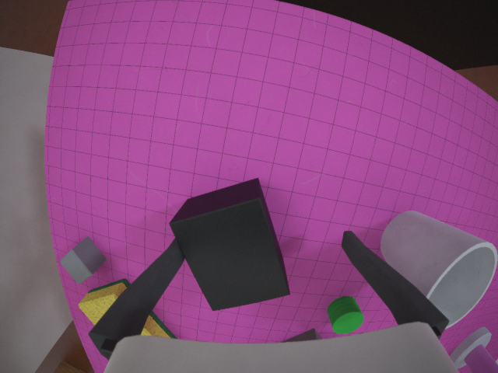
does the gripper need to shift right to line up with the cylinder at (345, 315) Yep
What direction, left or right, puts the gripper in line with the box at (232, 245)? left
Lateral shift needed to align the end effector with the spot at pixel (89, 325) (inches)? left: 8.0
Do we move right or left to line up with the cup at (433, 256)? right
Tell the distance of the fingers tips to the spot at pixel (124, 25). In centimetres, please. 18.4
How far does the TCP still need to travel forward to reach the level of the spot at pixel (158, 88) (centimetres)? 2.8
